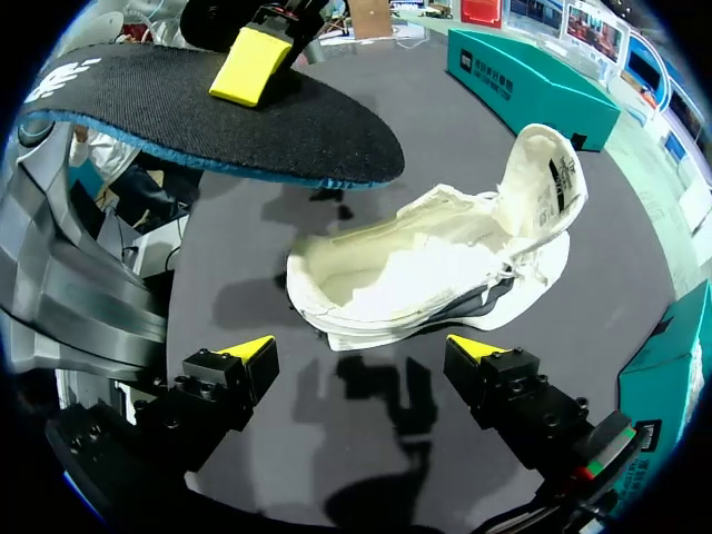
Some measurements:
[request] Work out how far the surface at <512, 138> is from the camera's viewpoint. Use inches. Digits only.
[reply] 12.8
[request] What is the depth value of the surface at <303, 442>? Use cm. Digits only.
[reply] 17.6
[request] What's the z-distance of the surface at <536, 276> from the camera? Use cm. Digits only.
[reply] 16.6
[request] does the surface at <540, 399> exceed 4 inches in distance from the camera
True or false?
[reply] false
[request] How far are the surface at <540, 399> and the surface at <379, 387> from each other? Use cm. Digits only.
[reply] 17.6
